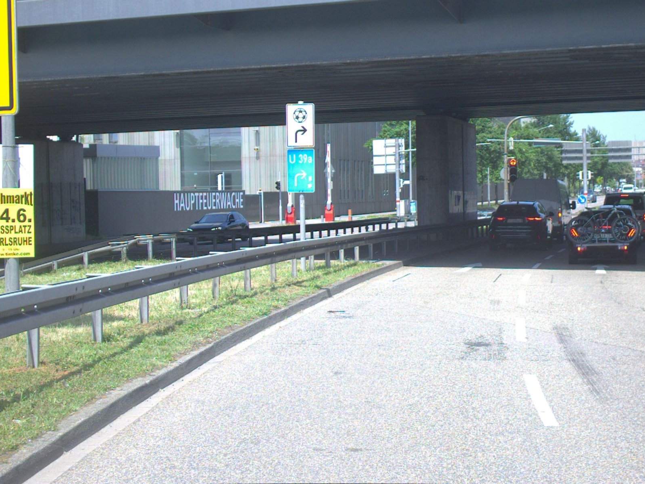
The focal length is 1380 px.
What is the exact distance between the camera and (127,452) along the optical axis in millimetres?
8936

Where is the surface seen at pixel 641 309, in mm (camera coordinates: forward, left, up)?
(21485, -4970, -1045)

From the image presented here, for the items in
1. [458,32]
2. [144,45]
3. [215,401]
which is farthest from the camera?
[144,45]

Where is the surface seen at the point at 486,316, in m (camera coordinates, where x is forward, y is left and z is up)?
(19.92, -2.37, -1.06)

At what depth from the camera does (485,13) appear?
3242 cm

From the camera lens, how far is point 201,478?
813 centimetres

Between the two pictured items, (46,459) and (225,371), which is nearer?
(46,459)

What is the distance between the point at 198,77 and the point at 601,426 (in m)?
27.2

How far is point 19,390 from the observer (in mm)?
10722

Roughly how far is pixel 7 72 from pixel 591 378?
22.3ft

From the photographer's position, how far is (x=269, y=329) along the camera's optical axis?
16.8m

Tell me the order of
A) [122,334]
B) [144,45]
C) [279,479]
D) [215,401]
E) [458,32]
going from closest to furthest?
[279,479] < [215,401] < [122,334] < [458,32] < [144,45]

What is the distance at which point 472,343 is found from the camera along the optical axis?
16.2 m

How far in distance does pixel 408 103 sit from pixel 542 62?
14993mm

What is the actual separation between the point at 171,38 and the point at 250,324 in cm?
2049

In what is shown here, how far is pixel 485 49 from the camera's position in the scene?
32420mm

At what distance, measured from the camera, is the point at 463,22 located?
3265 centimetres

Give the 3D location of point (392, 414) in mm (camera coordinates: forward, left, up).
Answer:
(10732, -545, -1328)

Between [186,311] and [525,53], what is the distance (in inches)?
645

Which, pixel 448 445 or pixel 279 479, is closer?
pixel 279 479

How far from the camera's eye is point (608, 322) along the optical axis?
18974 mm

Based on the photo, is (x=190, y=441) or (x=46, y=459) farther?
(x=190, y=441)

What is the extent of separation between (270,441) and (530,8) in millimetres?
24099
